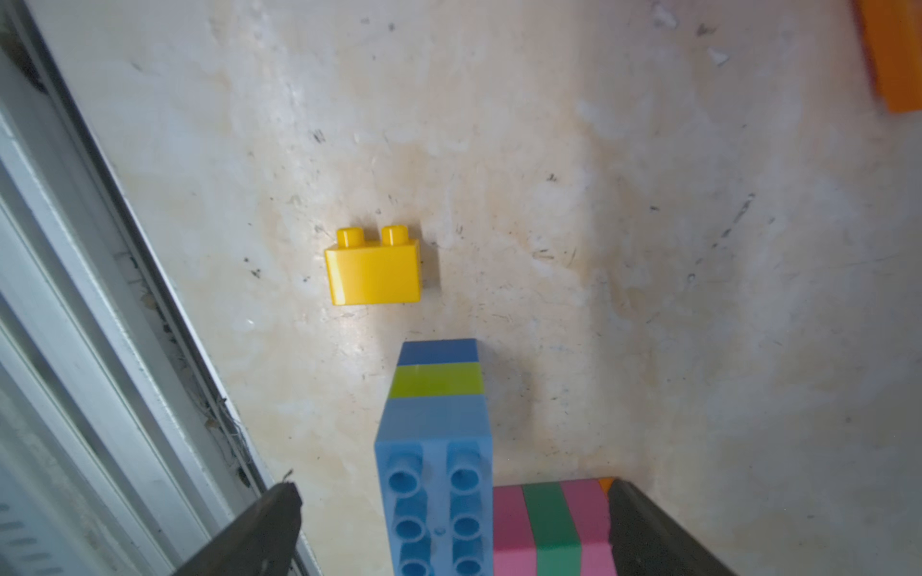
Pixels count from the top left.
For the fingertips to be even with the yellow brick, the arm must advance 4.2 cm.
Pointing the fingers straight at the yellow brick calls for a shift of 2.9 cm to the left and 4.8 cm up.
